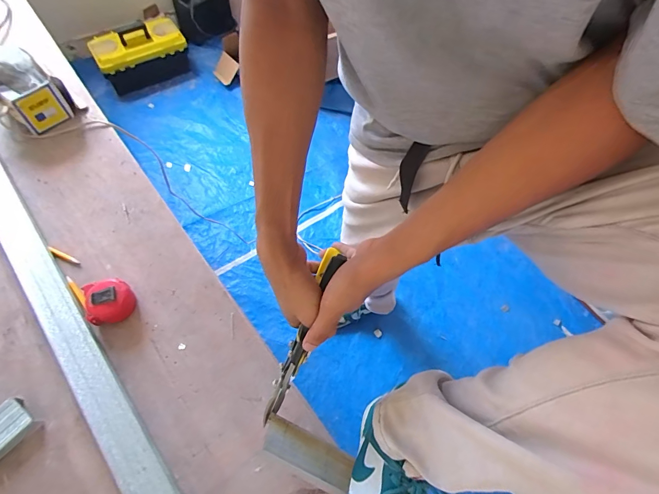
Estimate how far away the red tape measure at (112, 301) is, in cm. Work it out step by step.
Edges: (84, 303), (136, 302)
Actual span ≈ 8.0 cm
Apparent span = √((136 - 84)² + (303 - 302)²) = 52 px
Focal length ≈ 370 px
Distance from the camera = focal length × actual span / apparent span = 370 × 8.0 / 52 = 56.9 cm
